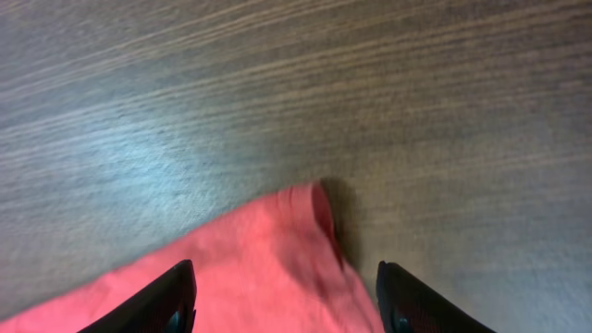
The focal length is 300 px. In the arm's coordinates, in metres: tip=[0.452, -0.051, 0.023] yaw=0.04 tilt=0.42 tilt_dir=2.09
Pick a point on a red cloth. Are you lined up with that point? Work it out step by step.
Red cloth: pixel (280, 285)
Going straight down, the gripper lands at: (307, 246)
Offset right in the picture ≈ -0.012 m
Offset up in the picture ≈ -0.019 m
Picture right, in the arm's axes = (cos(yaw), sin(yaw)) = (cos(0.04), sin(0.04)) = (0.999, 0.040)
Picture up, in the arm's axes = (-sin(yaw), cos(yaw)) = (-0.040, 0.999)
Move = offset right × picture right + offset up × picture up = -0.012 × (0.999, 0.040) + (-0.019) × (-0.040, 0.999) = (-0.011, -0.019) m
New position = tip + move = (0.452, -0.051) + (-0.011, -0.019) = (0.441, -0.070) m
Distance to move = √((-0.011)² + (-0.019)²) = 0.022 m
Lined up (within 0.02 m)? 0.022 ≥ 0.02, so no
